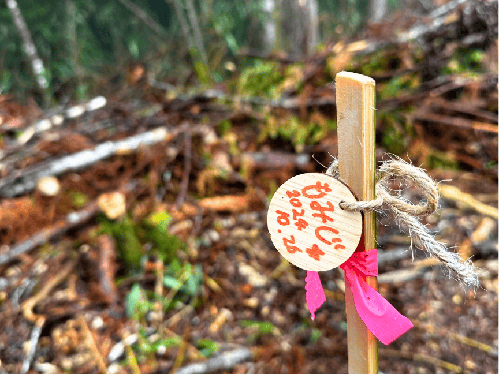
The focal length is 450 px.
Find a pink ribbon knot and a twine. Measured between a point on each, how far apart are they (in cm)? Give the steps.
Pink ribbon knot: pixel (364, 298), depth ≈ 23.3 cm
Twine: pixel (412, 213), depth ≈ 22.5 cm
Difference across the image ≈ 5.0 cm
Depth difference = 23.3 − 22.5 = 0.8 cm
Total distance = √(difference across the image² + depth difference²) = √(5.0² + 0.8²) = 5.1 cm
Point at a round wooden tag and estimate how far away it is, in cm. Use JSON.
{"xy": [314, 222], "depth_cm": 22.9}
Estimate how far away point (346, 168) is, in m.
0.227
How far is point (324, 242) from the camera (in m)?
0.228
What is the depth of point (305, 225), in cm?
23.1
